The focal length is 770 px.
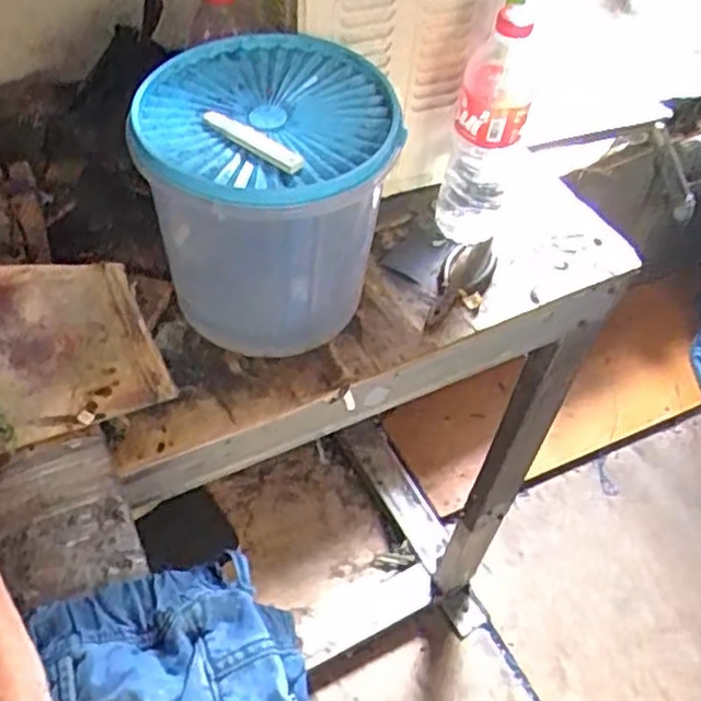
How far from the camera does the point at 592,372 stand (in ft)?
5.52

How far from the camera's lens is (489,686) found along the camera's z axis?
1.31 meters

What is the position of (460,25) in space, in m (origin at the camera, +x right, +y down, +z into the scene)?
(0.097, -0.287, 0.681)

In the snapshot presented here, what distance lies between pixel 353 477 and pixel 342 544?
0.12 m

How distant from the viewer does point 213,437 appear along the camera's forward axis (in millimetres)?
614

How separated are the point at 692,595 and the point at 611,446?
0.33 m

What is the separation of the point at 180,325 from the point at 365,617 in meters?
0.88

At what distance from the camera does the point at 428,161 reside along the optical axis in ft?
2.55

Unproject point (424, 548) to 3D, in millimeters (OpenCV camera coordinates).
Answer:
(134, 360, 1394)

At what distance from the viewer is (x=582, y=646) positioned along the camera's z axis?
53.36 inches

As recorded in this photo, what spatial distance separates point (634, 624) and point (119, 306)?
118.9 centimetres

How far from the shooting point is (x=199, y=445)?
60.5 centimetres

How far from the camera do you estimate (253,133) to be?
1.777 feet

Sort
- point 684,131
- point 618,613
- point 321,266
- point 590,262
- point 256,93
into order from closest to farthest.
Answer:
point 256,93 < point 321,266 < point 590,262 < point 618,613 < point 684,131

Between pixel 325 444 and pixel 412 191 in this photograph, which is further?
pixel 325 444

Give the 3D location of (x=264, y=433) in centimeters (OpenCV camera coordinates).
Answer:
(-7.3, 7.0, 64.6)

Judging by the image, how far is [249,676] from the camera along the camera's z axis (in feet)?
1.41

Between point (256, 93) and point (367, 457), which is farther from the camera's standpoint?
point (367, 457)

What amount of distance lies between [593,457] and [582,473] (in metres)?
0.05

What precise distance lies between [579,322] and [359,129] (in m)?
0.36

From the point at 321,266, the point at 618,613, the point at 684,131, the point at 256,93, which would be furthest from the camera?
the point at 684,131

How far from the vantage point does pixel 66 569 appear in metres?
0.48

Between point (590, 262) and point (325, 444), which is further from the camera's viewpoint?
point (325, 444)
